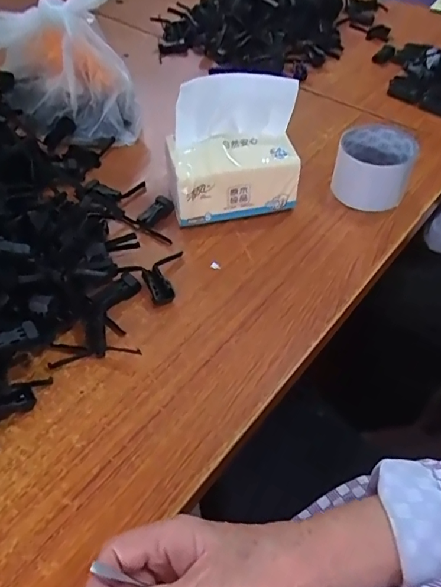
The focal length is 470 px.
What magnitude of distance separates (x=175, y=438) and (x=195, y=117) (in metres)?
0.316

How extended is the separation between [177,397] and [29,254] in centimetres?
18.5

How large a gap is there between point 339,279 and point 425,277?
0.905ft

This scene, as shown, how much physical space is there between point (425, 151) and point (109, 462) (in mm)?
552

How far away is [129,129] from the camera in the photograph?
2.102 ft

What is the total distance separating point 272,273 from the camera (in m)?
0.485

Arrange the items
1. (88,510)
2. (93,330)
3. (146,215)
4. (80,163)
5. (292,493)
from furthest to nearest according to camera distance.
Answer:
(80,163) → (146,215) → (292,493) → (93,330) → (88,510)

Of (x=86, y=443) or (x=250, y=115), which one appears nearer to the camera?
(x=86, y=443)

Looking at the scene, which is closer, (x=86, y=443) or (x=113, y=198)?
(x=86, y=443)

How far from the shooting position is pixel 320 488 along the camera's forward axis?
17.94 inches

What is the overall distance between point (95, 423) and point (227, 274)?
0.632 ft

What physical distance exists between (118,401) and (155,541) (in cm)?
13.5

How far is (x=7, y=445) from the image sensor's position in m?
0.366

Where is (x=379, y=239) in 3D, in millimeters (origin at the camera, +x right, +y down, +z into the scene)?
(171, -58, 505)

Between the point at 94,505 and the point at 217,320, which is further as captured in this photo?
the point at 217,320

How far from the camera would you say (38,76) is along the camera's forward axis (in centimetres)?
64.4

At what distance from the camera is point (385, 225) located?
521 mm

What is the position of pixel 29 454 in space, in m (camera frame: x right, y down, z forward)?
(-0.146, 0.124, 0.361)

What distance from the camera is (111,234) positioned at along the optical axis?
20.42 inches

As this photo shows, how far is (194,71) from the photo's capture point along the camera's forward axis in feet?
2.516

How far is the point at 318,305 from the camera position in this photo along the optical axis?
1.506 ft

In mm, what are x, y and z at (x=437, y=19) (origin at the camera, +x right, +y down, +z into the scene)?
(385, -488, 835)

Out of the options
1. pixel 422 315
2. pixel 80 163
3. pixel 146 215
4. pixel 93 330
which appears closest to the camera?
pixel 93 330
